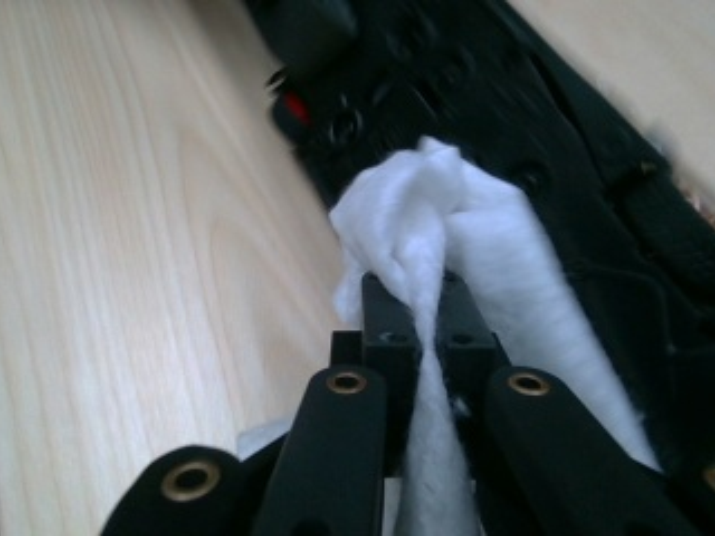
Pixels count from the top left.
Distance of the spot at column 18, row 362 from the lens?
12.2cm
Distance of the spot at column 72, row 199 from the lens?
14.8cm
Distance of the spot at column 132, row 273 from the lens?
13.6cm
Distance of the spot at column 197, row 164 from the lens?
15.8cm
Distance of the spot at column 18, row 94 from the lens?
16.9cm
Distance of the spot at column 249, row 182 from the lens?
15.5cm
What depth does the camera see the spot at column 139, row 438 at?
11.4cm
